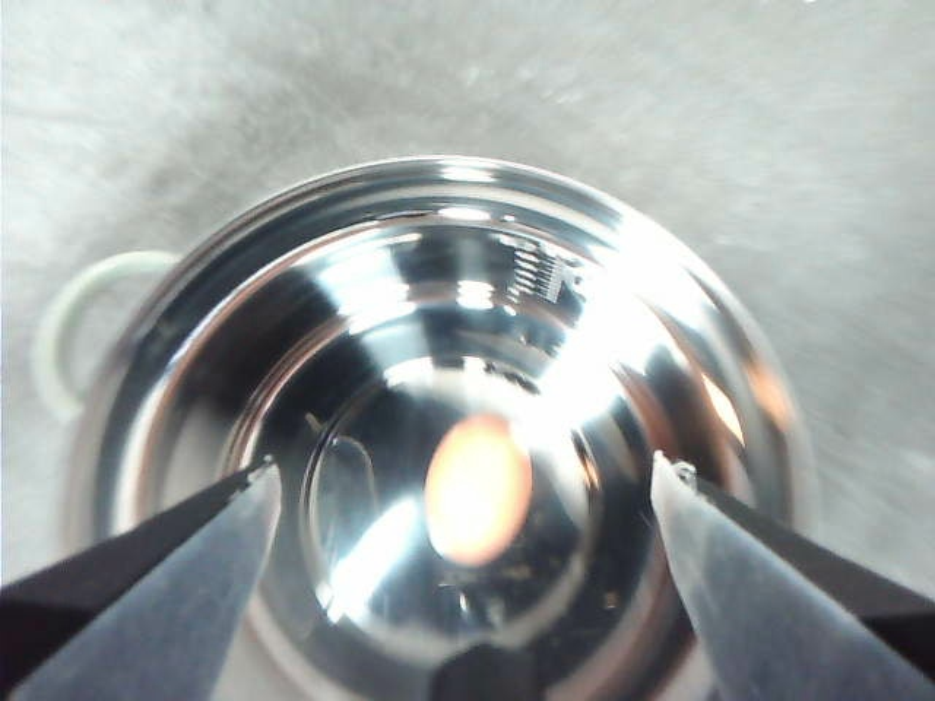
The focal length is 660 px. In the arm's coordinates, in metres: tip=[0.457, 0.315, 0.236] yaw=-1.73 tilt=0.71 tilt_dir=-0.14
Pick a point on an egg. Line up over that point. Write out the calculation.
Egg: pixel (478, 489)
Spot straight below the gripper: (480, 528)
Error right in the picture ~ -0.001 m
Error up in the picture ~ 0.015 m
Picture right, in the arm's axes = (cos(yaw), sin(yaw)) = (cos(-1.73), sin(-1.73)) = (-0.159, -0.987)
Picture up, in the arm's axes = (-sin(yaw), cos(yaw)) = (0.987, -0.159)
Move = error right * picture right + error up * picture up = -0.001 * (-0.159, -0.987) + 0.015 * (0.987, -0.159) = (0.015, -0.001) m
Goal = tip + move = (0.457, 0.315) + (0.015, -0.001) = (0.472, 0.314) m
Length of the move = sqrt(0.015**2 + (-0.001)**2) = 0.015 m
Already lined up (within 0.02 m)? 0.015 < 0.02, so yes
